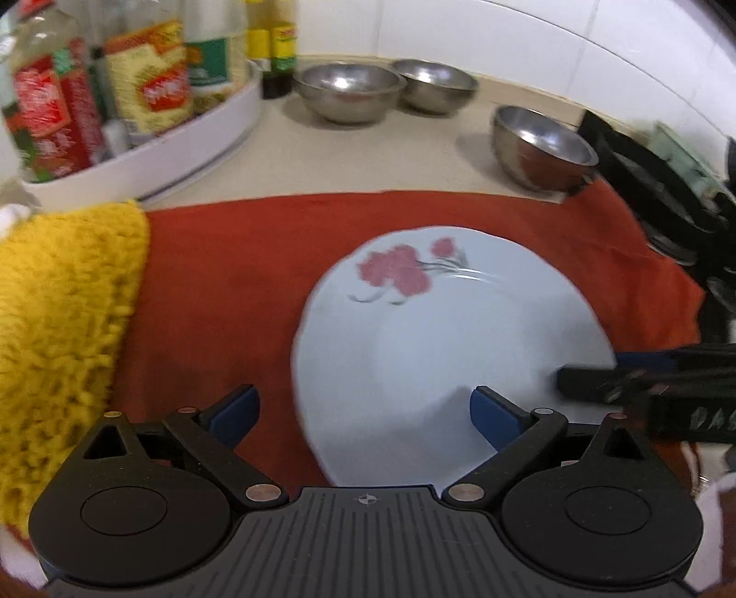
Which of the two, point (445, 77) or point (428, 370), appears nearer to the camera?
point (428, 370)

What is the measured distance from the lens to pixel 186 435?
0.076 m

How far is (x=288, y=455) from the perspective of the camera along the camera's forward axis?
148mm

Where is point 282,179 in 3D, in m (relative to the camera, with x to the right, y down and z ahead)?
(-0.070, -0.110, 0.265)

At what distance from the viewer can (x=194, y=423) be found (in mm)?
84

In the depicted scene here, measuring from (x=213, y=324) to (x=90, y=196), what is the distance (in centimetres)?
16.4

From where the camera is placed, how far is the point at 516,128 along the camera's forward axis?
0.965 feet

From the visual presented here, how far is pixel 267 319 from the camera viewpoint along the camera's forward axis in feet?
0.616

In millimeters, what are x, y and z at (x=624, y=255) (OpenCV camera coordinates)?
(216, -47, 226)

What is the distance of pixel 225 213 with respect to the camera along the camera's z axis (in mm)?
233

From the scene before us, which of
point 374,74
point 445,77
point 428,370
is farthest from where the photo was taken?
point 445,77

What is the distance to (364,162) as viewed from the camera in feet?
0.947

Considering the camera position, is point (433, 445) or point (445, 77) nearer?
point (433, 445)

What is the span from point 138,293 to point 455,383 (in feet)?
0.646

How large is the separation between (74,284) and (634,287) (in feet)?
1.360

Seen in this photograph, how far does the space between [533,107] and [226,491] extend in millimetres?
598

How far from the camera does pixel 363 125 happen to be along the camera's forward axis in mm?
330

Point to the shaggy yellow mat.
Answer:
[60,322]
